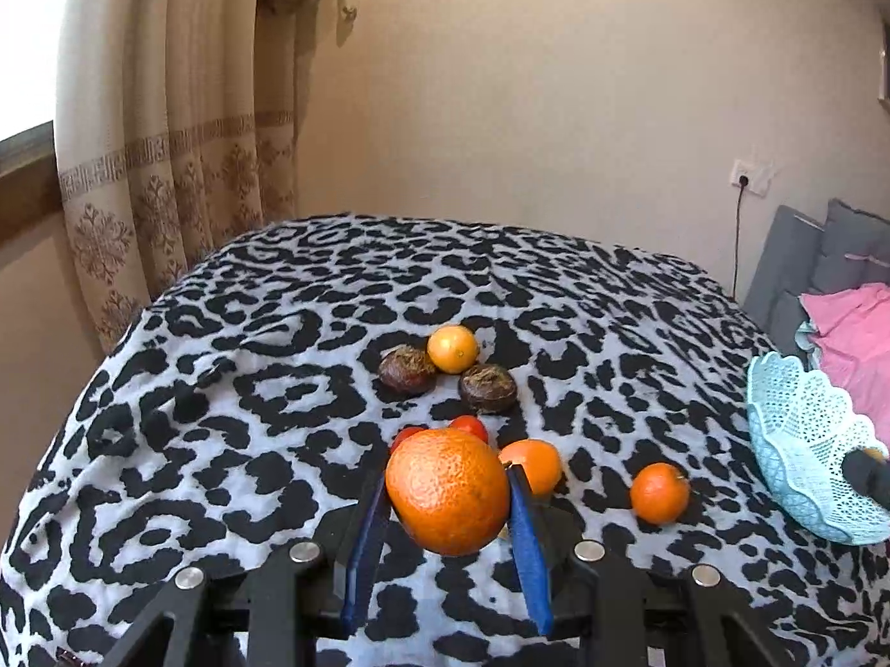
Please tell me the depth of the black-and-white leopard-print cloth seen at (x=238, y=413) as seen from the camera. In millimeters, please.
Along the camera's viewing axis, the black-and-white leopard-print cloth seen at (x=238, y=413) is 255 millimeters out.
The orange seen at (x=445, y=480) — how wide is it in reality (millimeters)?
Measured across, the orange seen at (x=445, y=480) comes to 31 millimeters.
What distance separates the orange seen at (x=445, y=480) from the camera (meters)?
In this image, the depth of the orange seen at (x=445, y=480) is roughly 0.10 meters.
